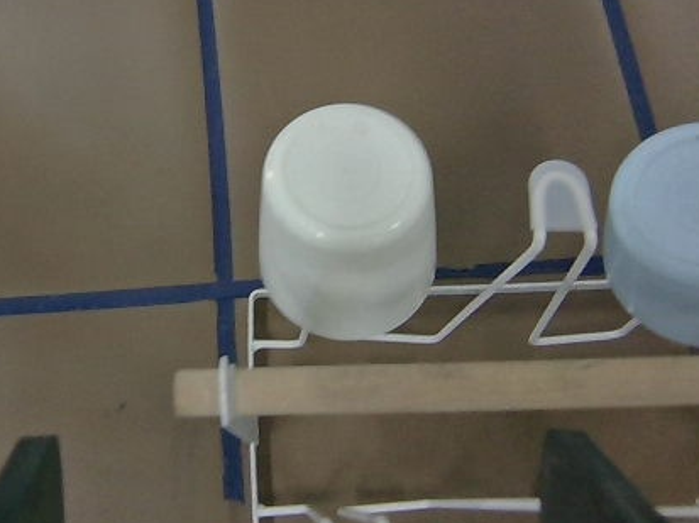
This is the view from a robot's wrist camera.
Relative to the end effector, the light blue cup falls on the right.
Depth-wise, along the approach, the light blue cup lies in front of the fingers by 10.7 centimetres.
